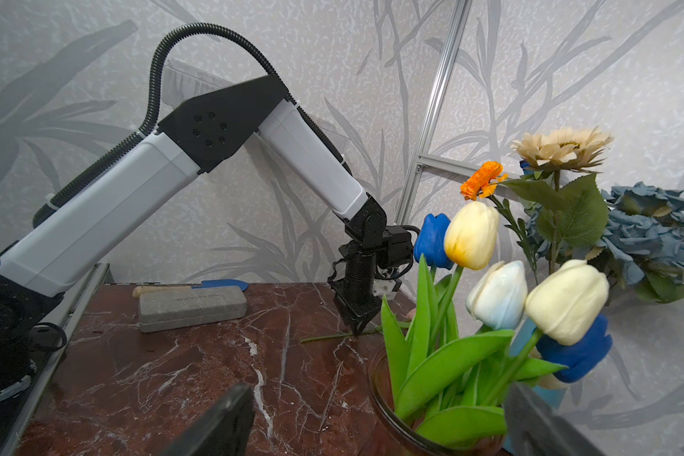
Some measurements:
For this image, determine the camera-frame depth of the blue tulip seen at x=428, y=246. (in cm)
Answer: 21.2
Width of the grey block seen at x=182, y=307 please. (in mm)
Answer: 65
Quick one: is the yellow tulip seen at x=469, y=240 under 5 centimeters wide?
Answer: yep
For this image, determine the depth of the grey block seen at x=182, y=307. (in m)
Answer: 0.476
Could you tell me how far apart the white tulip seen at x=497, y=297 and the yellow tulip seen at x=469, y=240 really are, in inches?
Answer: 1.6
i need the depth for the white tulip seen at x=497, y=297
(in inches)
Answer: 6.6
